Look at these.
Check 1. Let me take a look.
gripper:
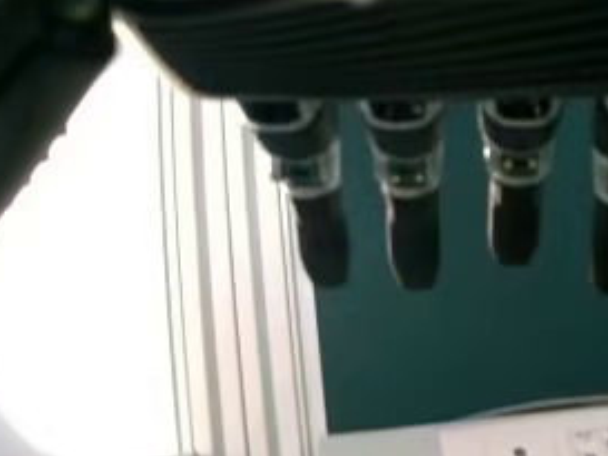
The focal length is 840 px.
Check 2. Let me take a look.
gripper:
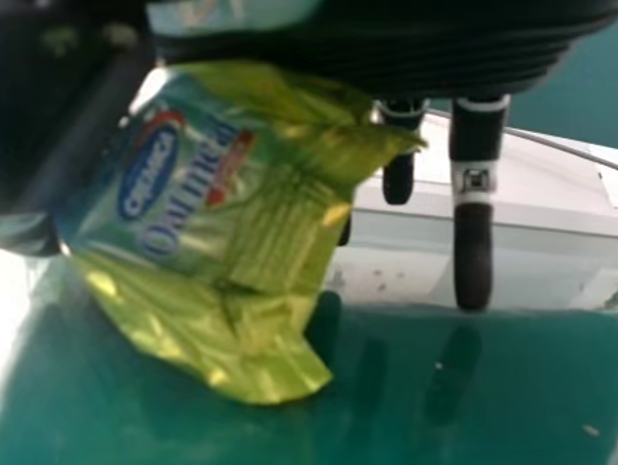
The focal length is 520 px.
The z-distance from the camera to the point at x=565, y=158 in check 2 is 48.3 cm.
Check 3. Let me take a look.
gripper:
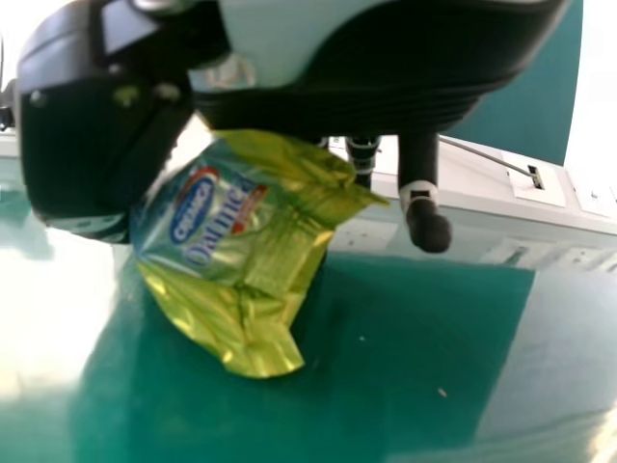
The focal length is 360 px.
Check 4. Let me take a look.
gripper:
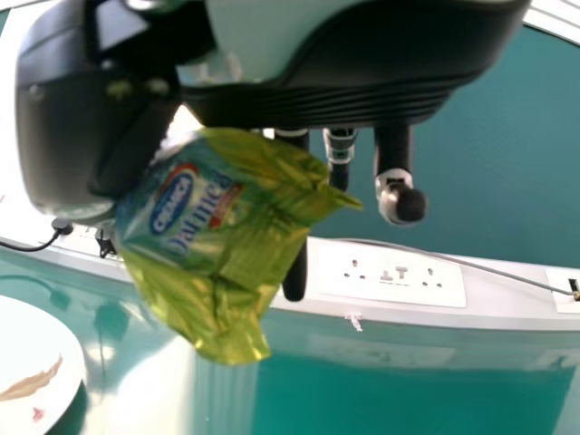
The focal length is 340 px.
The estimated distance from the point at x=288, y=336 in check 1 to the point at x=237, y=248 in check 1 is 7.8 cm.
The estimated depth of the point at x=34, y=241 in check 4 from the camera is 47.7 cm.
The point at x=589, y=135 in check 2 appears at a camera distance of 53.6 cm.
